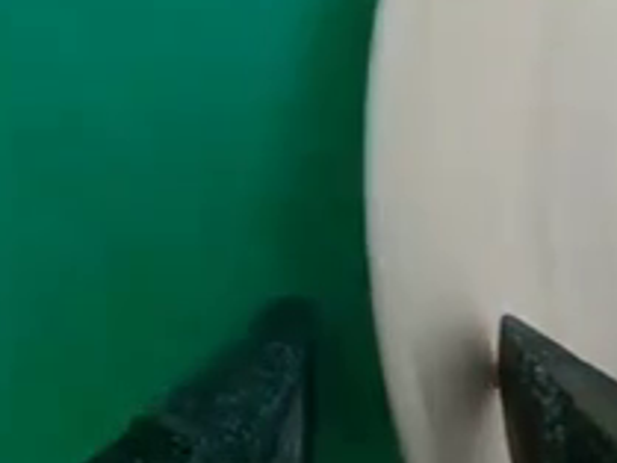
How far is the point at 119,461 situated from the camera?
0.07 meters

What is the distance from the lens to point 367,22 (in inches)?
4.56

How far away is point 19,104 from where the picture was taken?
0.11 m

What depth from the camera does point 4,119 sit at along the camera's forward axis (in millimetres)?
110

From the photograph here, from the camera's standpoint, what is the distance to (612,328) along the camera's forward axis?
0.375 ft

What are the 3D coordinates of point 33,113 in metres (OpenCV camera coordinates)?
(-0.032, -0.014, 0.110)

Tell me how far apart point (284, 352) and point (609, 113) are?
0.05 m

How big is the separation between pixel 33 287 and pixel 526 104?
0.06 meters

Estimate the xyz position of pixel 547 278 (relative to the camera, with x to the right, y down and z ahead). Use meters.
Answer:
(0.028, 0.005, 0.112)

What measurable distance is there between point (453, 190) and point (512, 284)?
0.045ft

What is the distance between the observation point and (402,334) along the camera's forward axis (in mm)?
100

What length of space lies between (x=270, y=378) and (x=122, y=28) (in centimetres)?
5.0

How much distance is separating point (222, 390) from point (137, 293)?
1.36 inches

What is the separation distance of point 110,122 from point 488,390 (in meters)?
0.05

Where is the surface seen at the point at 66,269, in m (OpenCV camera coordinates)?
(-0.028, 0.004, 0.111)

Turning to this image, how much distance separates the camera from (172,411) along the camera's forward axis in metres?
0.08

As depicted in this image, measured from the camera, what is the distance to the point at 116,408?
0.11 meters

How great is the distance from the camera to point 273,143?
114 millimetres
